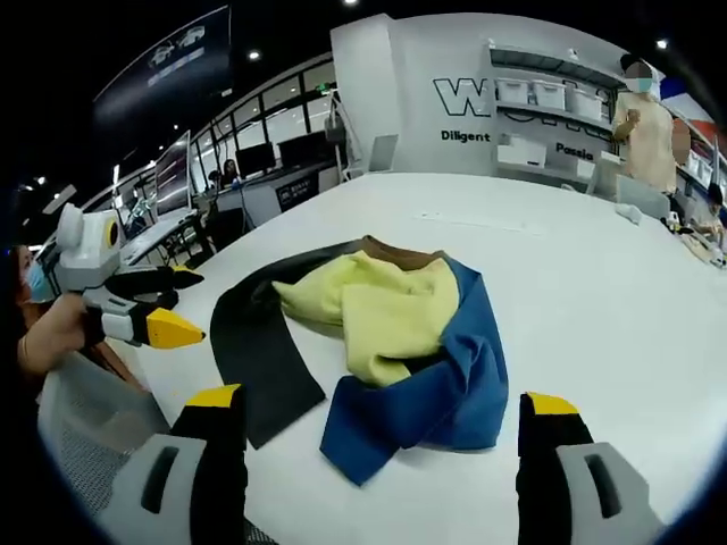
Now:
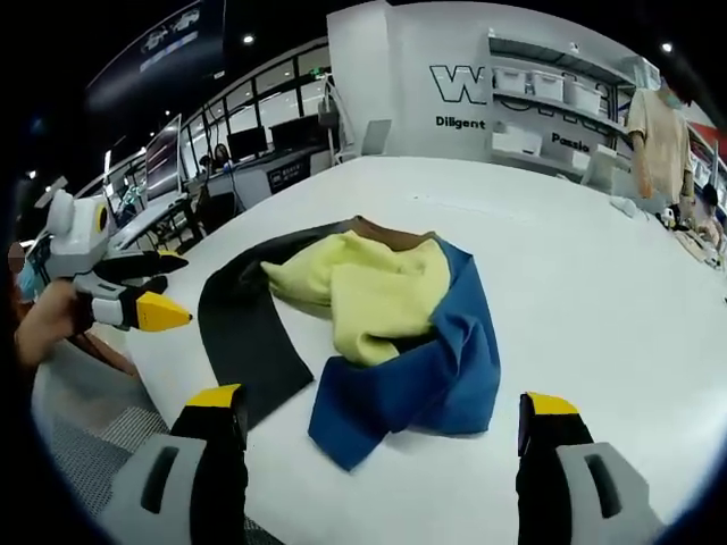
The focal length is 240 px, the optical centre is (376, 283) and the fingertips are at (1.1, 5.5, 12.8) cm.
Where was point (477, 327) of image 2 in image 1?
[485, 347]
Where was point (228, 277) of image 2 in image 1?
[240, 296]
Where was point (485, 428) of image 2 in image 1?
[493, 443]
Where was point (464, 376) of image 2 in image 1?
[472, 394]
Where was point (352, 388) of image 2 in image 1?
[364, 407]
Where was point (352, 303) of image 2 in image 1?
[364, 324]
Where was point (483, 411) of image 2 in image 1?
[491, 427]
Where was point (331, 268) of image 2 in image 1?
[342, 288]
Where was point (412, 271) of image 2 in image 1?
[422, 292]
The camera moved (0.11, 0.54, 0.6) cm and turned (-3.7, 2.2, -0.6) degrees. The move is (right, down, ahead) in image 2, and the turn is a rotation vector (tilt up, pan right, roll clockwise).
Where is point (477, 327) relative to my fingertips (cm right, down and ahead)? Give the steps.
In image 1: (485, 347)
Lens distortion: small
With the camera's turn undone = (485, 347) rotated by (3.7, -2.2, 0.6) degrees = (472, 331)
Disparity in x = 472 − 477 = -5 px, too small to triangulate
Estimated depth ≈ 17.0 cm
Right of the camera ≈ 7.7 cm
Down from the camera ≈ 3.4 cm
From the fingertips = (right, down, depth) − fingertips = (7.7, 3.4, 17.0) − (1.1, 5.5, 12.8) = (6.6, -2.1, 4.2) cm
If I closed now, would that point be between the fingertips? no
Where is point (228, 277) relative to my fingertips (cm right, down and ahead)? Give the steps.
In image 1: (240, 296)
Lens distortion: too large to triangulate
Estimated depth ≈ 27.7 cm
Right of the camera ≈ -19.7 cm
Down from the camera ≈ -0.9 cm
From the fingertips = (right, down, depth) − fingertips = (-19.7, -0.9, 27.7) − (1.1, 5.5, 12.8) = (-20.8, -6.4, 14.9) cm
If I closed now, would that point be between the fingertips? no
